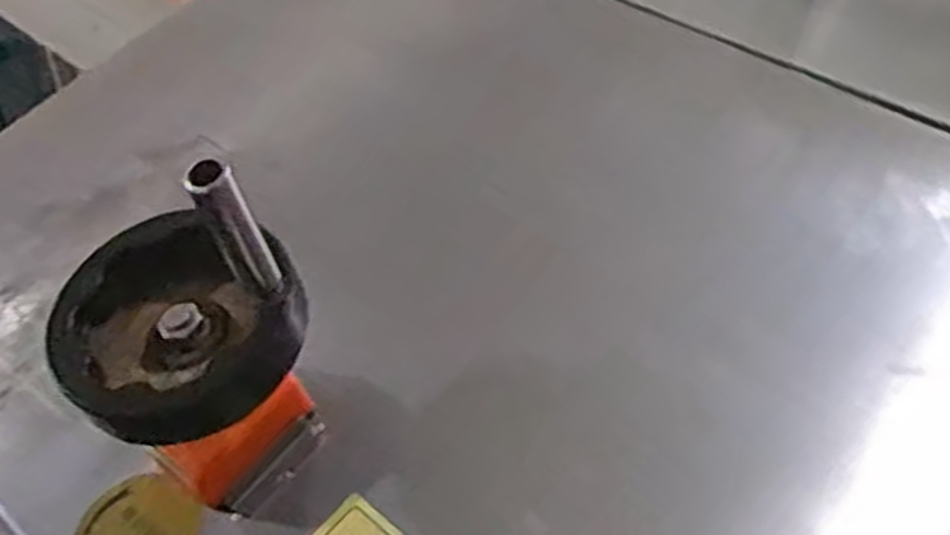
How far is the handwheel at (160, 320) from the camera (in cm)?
36.2
